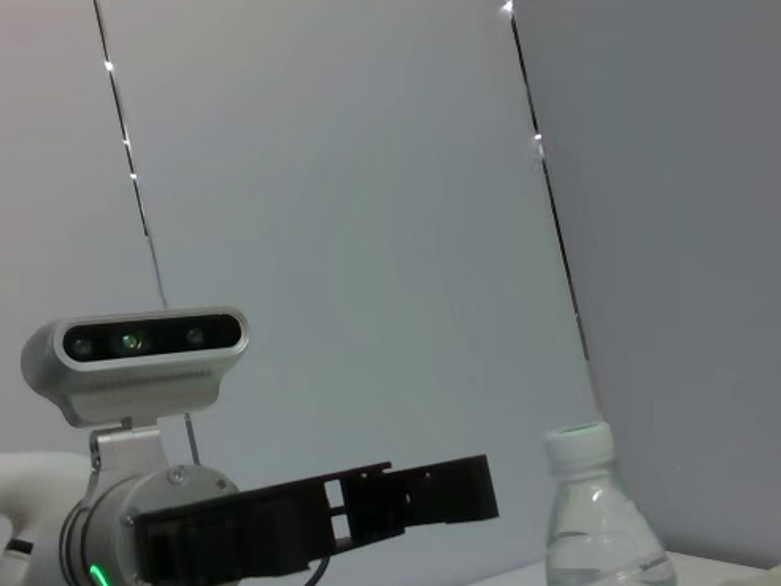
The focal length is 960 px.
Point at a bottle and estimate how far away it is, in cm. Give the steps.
Position in the image: (613, 582)
Opposite edges: (548, 584), (668, 559)
Apparent size = √((668 - 548)² + (584 - 559)²) = 123 px
Real size ≈ 5.6 cm
Depth = focal length · real size / apparent size = 960 · 5.6 / 123 = 43.7 cm
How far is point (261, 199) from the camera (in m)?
0.885
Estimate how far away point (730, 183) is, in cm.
73.5
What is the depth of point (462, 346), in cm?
93.6
